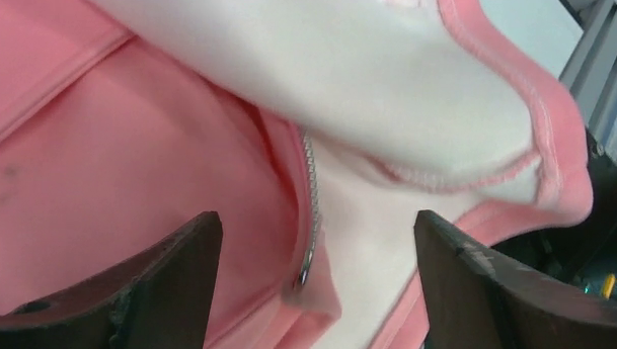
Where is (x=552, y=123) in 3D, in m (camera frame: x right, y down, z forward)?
(0.099, -0.020, 0.172)

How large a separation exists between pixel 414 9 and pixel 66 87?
5.52 inches

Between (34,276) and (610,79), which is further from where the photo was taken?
(610,79)

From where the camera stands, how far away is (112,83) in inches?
6.83

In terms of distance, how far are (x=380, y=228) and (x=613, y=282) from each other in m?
0.196

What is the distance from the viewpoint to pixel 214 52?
0.492 feet

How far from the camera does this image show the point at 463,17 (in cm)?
18.0

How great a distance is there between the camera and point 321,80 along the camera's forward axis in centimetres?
15.6

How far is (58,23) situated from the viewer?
0.546ft

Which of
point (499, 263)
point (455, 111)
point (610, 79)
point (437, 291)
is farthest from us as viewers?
point (610, 79)

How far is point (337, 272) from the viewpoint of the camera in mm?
207

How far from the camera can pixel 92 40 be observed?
17.0 centimetres

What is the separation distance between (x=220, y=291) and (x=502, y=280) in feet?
0.377

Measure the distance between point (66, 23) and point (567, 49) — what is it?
0.381m

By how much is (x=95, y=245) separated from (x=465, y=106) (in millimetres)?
147

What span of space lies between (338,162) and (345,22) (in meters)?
0.081

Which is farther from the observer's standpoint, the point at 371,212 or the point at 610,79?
the point at 610,79

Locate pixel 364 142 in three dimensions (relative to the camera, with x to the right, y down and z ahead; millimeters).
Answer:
(21, -12, 165)

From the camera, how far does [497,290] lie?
82 mm

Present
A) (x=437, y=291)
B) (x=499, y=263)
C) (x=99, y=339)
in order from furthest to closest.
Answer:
(x=437, y=291) > (x=499, y=263) > (x=99, y=339)

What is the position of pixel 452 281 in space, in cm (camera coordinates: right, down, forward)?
(3.7, 2.7, 11.1)

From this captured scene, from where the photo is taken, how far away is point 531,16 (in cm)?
35.9
